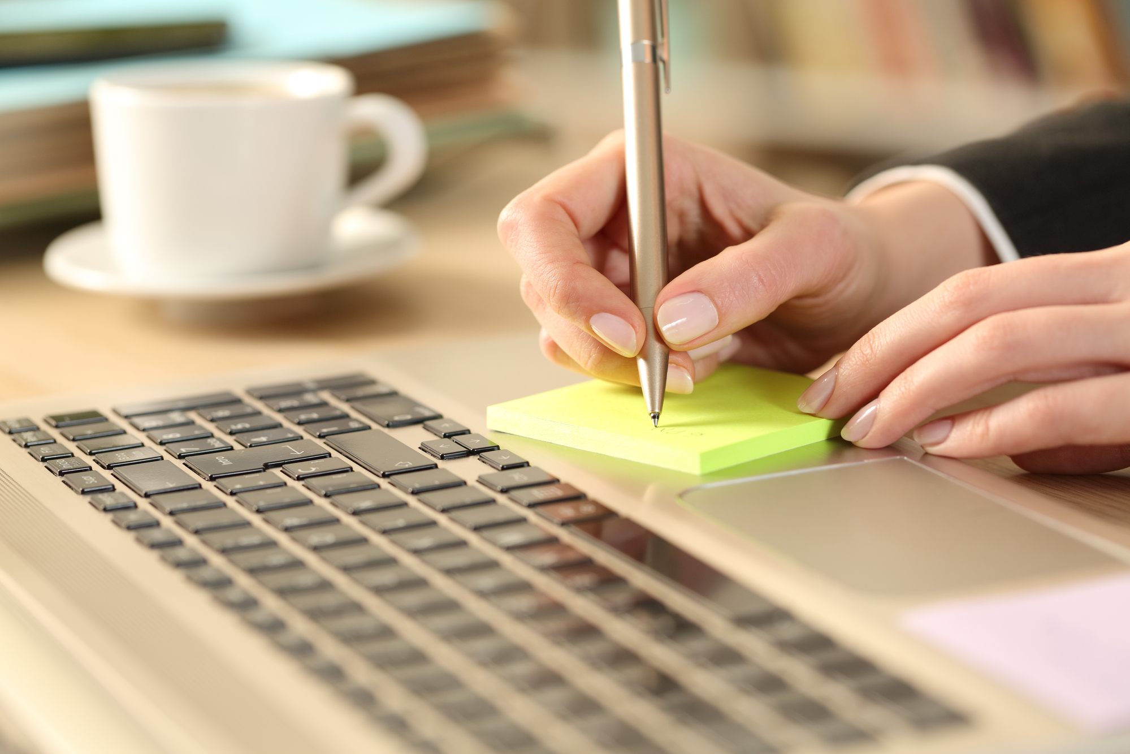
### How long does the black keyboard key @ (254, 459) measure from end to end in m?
0.033 metres

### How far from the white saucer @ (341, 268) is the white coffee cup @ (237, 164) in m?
0.052 metres

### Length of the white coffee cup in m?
0.108 metres

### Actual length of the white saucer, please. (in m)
0.125 metres

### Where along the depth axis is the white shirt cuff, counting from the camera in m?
0.584 metres

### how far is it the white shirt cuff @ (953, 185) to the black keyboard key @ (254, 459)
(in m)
0.250 metres

